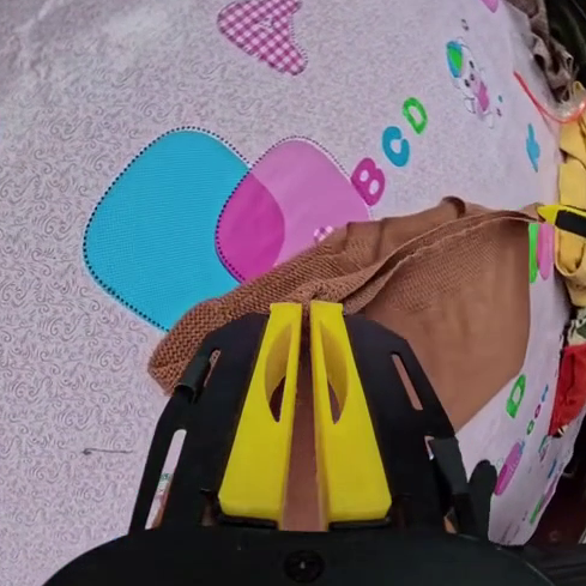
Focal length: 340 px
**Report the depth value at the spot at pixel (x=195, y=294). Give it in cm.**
Around 22.0 cm.

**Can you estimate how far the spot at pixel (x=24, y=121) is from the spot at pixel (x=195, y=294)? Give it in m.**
Around 0.159 m.

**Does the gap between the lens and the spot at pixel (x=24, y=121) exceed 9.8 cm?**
Yes.

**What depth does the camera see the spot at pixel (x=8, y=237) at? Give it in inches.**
Around 6.1 in.

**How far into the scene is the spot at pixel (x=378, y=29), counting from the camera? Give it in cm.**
Around 28.4 cm.

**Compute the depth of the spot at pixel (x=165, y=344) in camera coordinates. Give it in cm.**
Around 20.5 cm.

